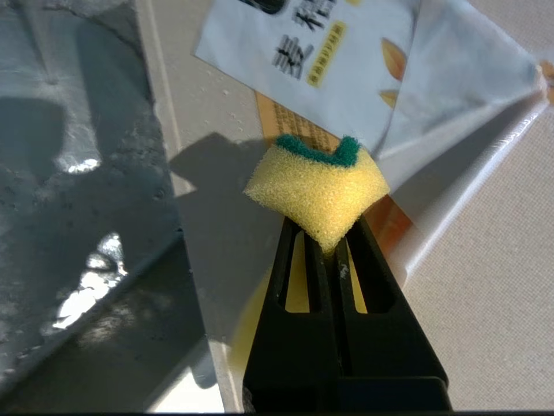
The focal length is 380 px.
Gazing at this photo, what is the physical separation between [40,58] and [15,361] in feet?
0.938

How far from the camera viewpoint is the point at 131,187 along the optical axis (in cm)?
40.8

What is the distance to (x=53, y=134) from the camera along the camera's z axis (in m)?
0.374

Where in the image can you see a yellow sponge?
[319, 193]

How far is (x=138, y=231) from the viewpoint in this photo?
0.405 m

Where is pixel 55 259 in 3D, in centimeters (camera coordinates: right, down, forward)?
(-21.5, 5.0, 36.7)

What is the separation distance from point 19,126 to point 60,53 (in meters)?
0.084

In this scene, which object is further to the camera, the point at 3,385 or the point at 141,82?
the point at 141,82

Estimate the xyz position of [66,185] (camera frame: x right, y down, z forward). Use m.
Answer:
(-0.209, -0.022, 0.378)

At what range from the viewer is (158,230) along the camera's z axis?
0.415 metres

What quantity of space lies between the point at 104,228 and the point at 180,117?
233 millimetres

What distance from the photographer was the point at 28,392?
340 millimetres

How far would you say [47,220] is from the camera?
0.367 metres

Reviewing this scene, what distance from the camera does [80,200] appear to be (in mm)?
383

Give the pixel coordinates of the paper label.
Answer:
[326, 52]

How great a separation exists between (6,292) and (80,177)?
0.409 ft

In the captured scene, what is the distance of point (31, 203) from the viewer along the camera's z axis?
14.25 inches
